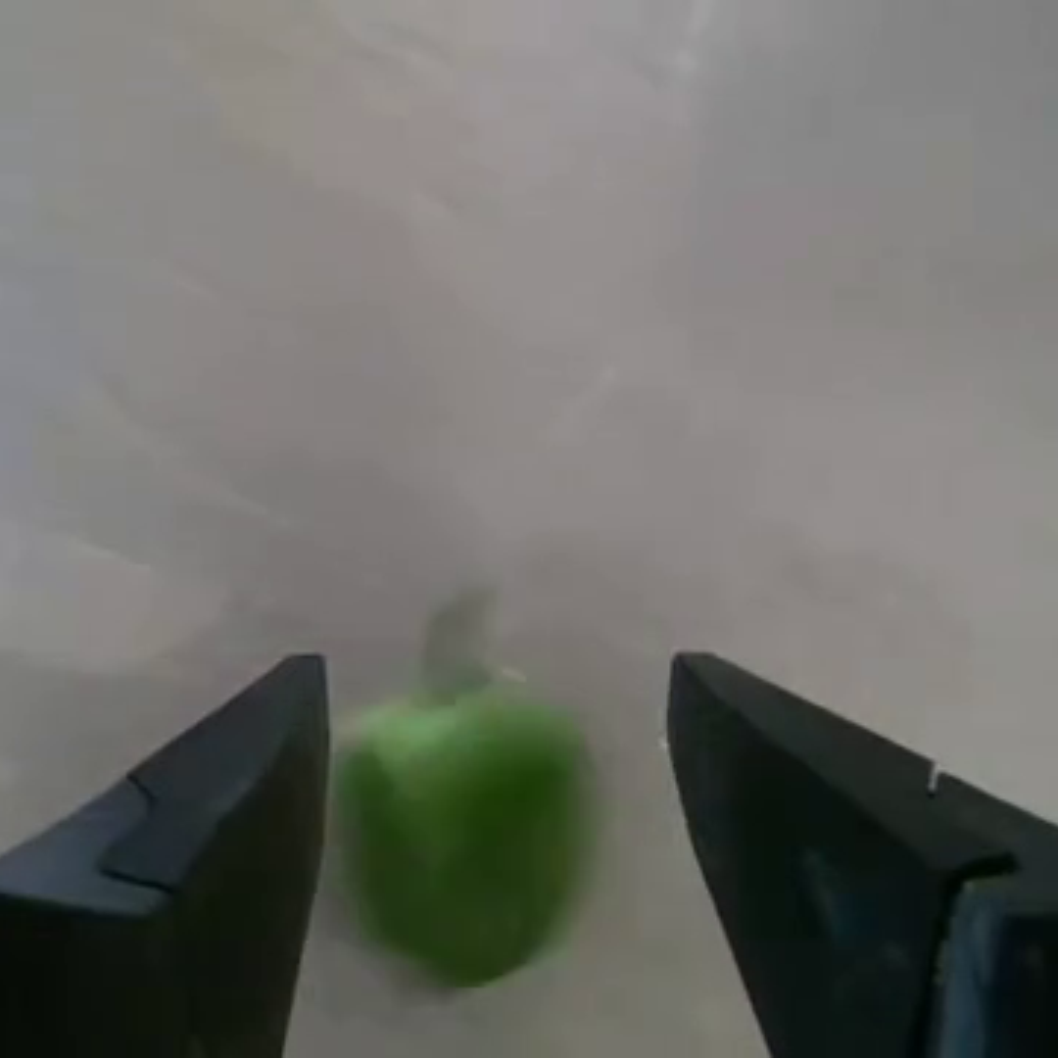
Q1. Depth of the small green pepper from the viewer?
a. 19.5 cm
b. 13.5 cm
A1. b

Q2. Width of the small green pepper please.
a. 1.3 cm
b. 3.8 cm
c. 2.2 cm
d. 6.6 cm
A2. b

